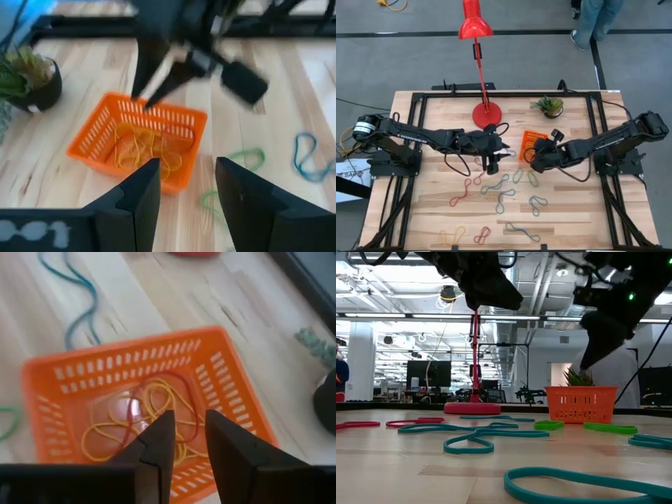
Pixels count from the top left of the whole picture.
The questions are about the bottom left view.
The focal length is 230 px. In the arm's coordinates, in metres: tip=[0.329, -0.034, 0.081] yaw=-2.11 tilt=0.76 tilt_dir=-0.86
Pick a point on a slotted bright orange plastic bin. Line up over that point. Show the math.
Slotted bright orange plastic bin: pixel (147, 385)
Where the gripper would land: (148, 439)
Offset right in the picture ≈ -0.002 m
Offset up in the picture ≈ 0.049 m
Picture right, in the arm's axes = (cos(yaw), sin(yaw)) = (cos(-2.11), sin(-2.11)) = (-0.513, -0.858)
Picture up, in the arm's axes = (-sin(yaw), cos(yaw)) = (0.858, -0.513)
Move = offset right × picture right + offset up × picture up = -0.002 × (-0.513, -0.858) + 0.049 × (0.858, -0.513) = (0.043, -0.023) m
New position = tip + move = (0.329, -0.034) + (0.043, -0.023) = (0.372, -0.057) m
Length of the move = √(0.043² + (-0.023)²) = 0.049 m
Lined up to begin with (within 0.02 m)? 0.049 ≥ 0.02, so no
